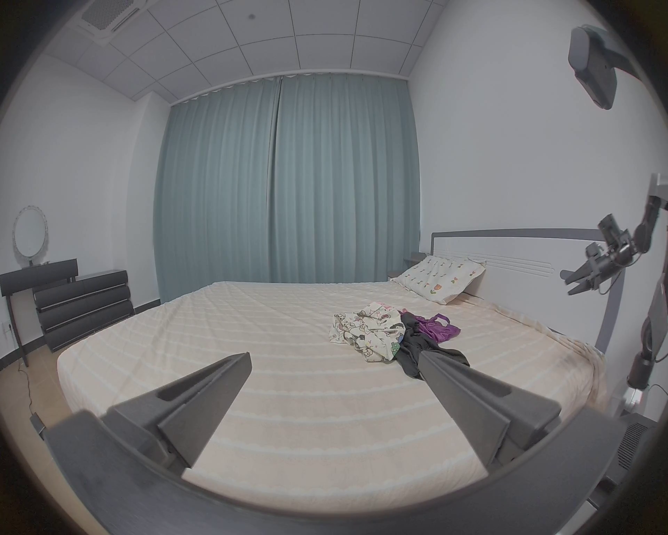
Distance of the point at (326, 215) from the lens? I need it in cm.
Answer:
Approximately 180.4 cm
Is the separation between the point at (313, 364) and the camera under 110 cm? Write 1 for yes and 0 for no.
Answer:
1
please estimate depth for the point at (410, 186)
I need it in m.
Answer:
Approximately 1.790 m
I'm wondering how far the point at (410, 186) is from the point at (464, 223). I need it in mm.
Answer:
Approximately 879 mm
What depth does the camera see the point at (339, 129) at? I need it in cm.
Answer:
Approximately 168.1 cm
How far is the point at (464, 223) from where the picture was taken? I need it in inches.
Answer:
Approximately 44.2 in
